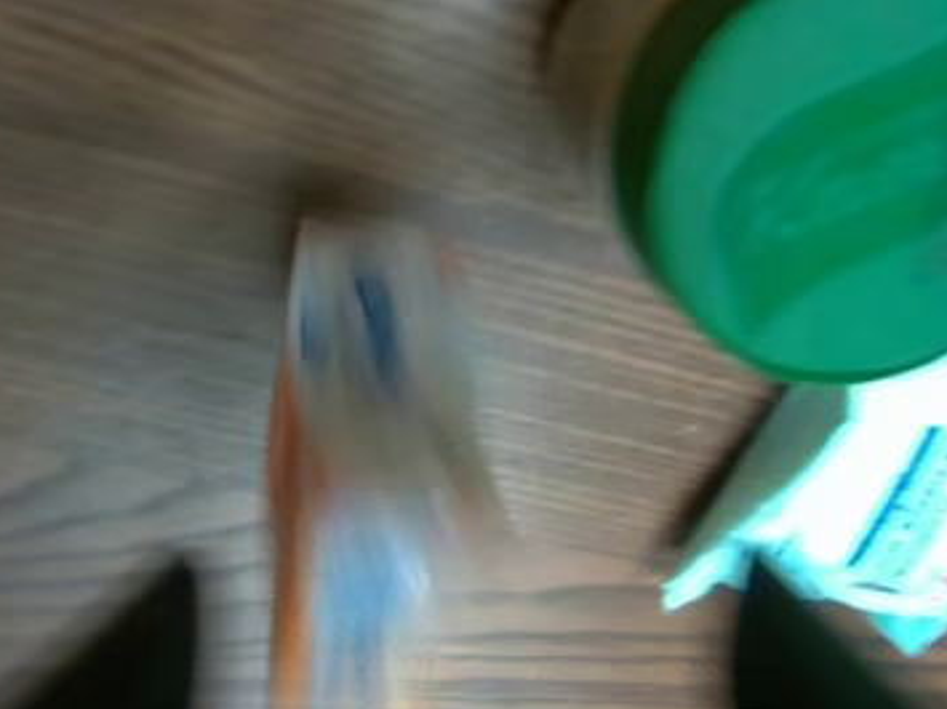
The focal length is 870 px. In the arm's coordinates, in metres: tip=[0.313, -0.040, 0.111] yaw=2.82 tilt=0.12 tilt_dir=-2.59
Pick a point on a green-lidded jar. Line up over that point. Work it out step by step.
Green-lidded jar: at (828, 81)
Where the gripper would land: (399, 251)
Error right in the picture: about 0.054 m
Error up in the picture: about 0.051 m
Picture right, in the arm's axes = (cos(yaw), sin(yaw)) = (cos(2.82), sin(2.82)) = (-0.949, 0.316)
Picture up, in the arm's axes = (-sin(yaw), cos(yaw)) = (-0.316, -0.949)
Move = error right * picture right + error up * picture up = 0.054 * (-0.949, 0.316) + 0.051 * (-0.316, -0.949) = (-0.067, -0.031) m
Goal = tip + move = (0.313, -0.040) + (-0.067, -0.031) = (0.246, -0.071) m
Length of the move = sqrt((-0.067)^2 + (-0.031)^2) = 0.074 m
Already lined up (within 0.02 m)? 0.074 >= 0.02, so no
